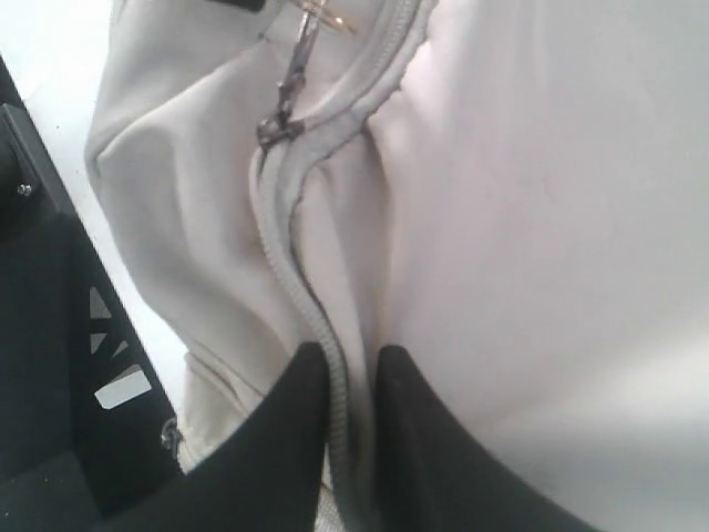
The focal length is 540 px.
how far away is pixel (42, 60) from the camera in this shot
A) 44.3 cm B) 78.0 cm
A) 44.3 cm
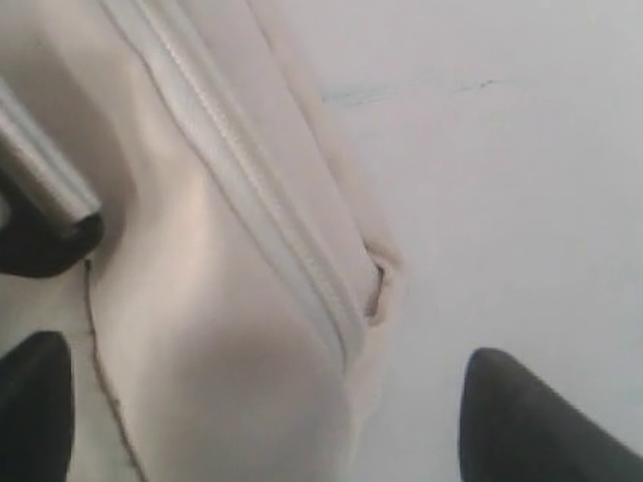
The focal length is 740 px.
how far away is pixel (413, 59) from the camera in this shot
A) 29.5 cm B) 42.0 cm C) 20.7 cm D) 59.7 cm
A) 29.5 cm
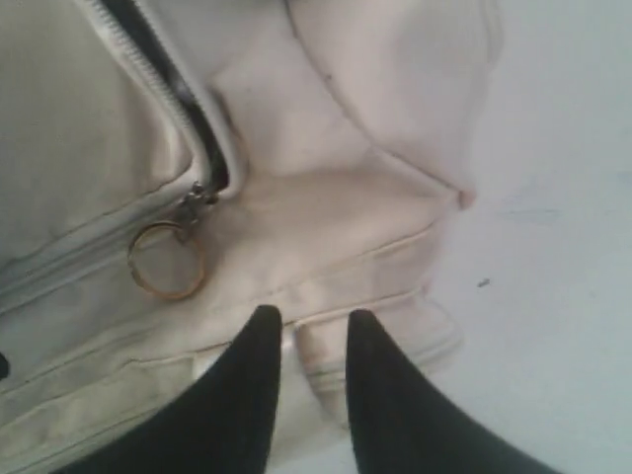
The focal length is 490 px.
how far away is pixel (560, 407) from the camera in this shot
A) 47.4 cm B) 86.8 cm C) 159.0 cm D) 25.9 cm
D) 25.9 cm
